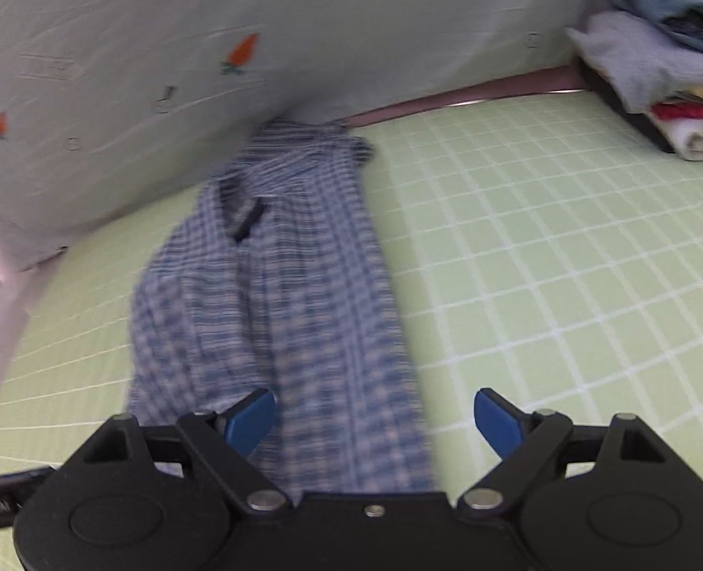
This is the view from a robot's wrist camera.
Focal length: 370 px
distance from camera to the point at x=370, y=315? Reply in plain English.
Looks like 0.277 m.
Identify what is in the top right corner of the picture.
It is a pile of folded cloth items, which look like clothes.
Say how far the shirt at x=291, y=295 is from the point at x=676, y=364. Reply in plain English.
0.301 m or so.
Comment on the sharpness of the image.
The image is somewhat soft and blurry, with fine details of the fabric smeared.
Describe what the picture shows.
A gripper with two black jaws and blue pads is held over a blue checked shirt folded lengthwise on a pale green surface with white grid lines, with a stack of folded fabric at the back right and a pale cloth with carrot prints behind.
Which one is farther, camera-wise: the point at x=676, y=364 or the point at x=175, y=359? Reply in plain English.
the point at x=175, y=359
